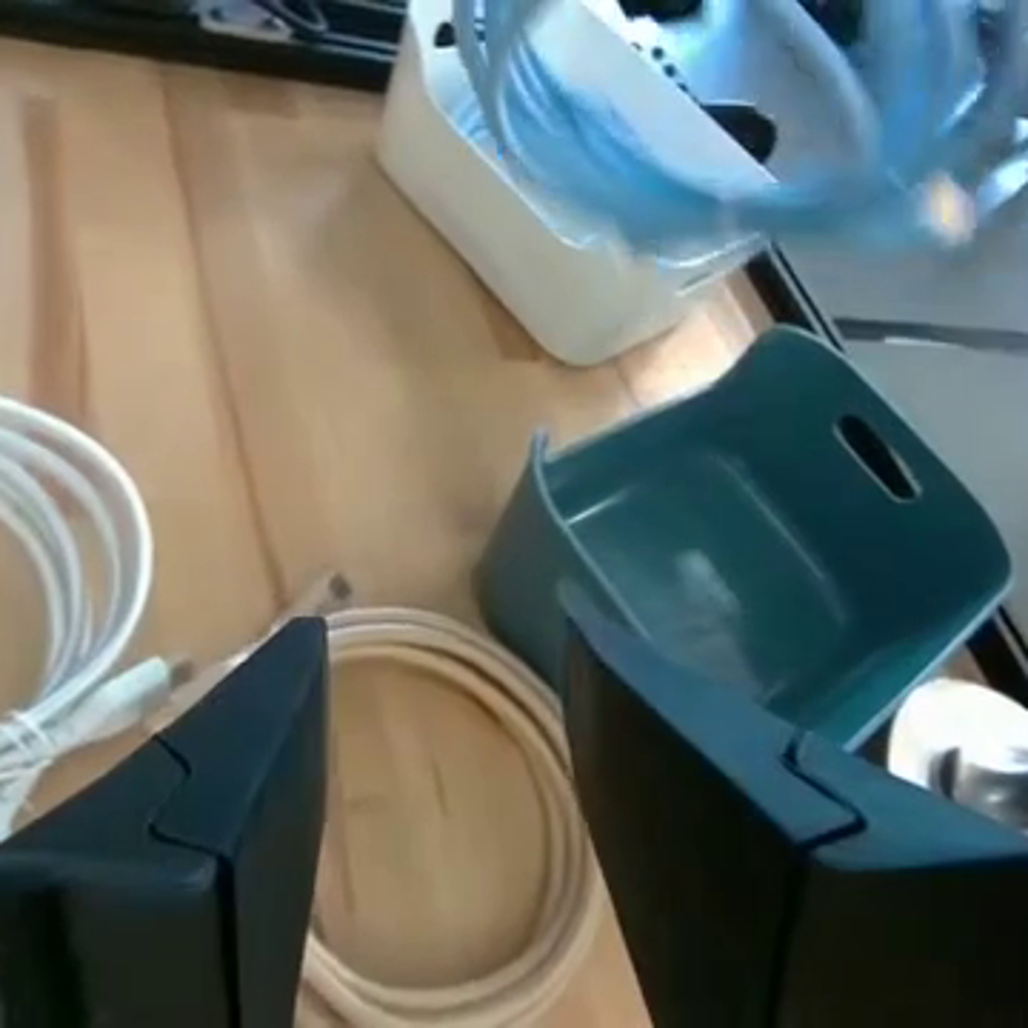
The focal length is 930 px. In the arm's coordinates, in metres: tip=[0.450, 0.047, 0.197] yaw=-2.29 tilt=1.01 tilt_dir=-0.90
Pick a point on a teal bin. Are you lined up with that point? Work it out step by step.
Teal bin: at (761, 523)
Going straight down, the gripper lands at: (218, 972)
Gap right in the picture ≈ 0.242 m
Gap up in the picture ≈ 0.213 m
Picture right, in the arm's axes = (cos(yaw), sin(yaw)) = (cos(-2.29), sin(-2.29)) = (-0.659, -0.752)
Picture up, in the arm's axes = (-sin(yaw), cos(yaw)) = (0.752, -0.659)
Move = gap right · picture right + gap up · picture up = 0.242 · (-0.659, -0.752) + 0.213 · (0.752, -0.659) = (0.001, -0.322) m
Target = tip + move = (0.450, 0.047) + (0.001, -0.322) = (0.451, -0.275) m
Distance to move = √(0.001² + (-0.322)²) = 0.322 m
Lined up (within 0.02 m)? 0.322 ≥ 0.02, so no
